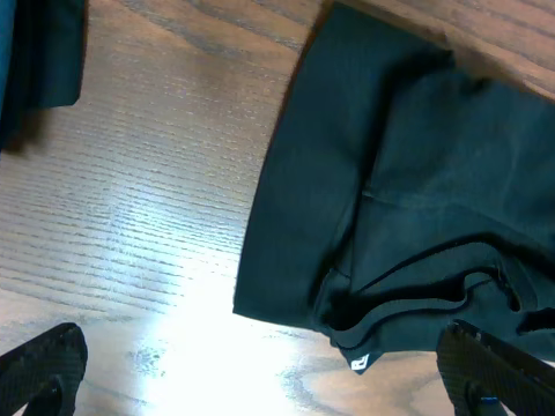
distance camera the dark fabric at (441, 207)
In inches, please. Digits only.

10.1

left/right distance from the fingertips to the dark fabric at (441, 207)
In inches, please. Digits only. Count left as positive.

-4.8

